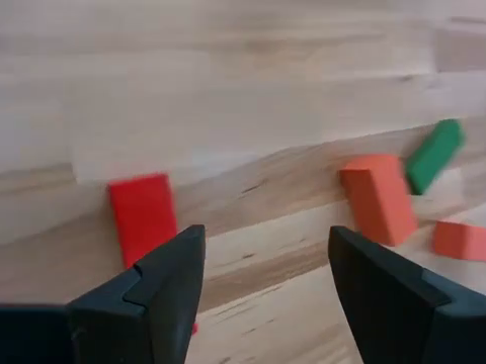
Q: If the red block seen at (141, 195) and the green block seen at (428, 161) swapped places, would the red block seen at (141, 195) end up farther from the camera than it is now?
A: Yes
Q: With equal real widths, which would appear narrower in the image: the green block seen at (428, 161) or the red block seen at (141, 195)?
A: The green block
Q: If the green block seen at (428, 161) slides left in the image, does the sideways gap between it and the red block seen at (141, 195) get smaller?
A: Yes
Q: Which direction, left or right, do you sweep the green block seen at (428, 161) to get it closer to the gripper, as the camera sees it?
A: Left
